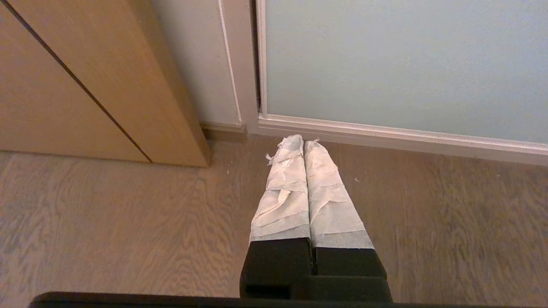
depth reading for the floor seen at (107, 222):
732 millimetres
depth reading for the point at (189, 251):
706 millimetres
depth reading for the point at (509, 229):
744 millimetres
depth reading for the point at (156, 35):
400 millimetres
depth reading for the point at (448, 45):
507 millimetres
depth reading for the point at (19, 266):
683 millimetres
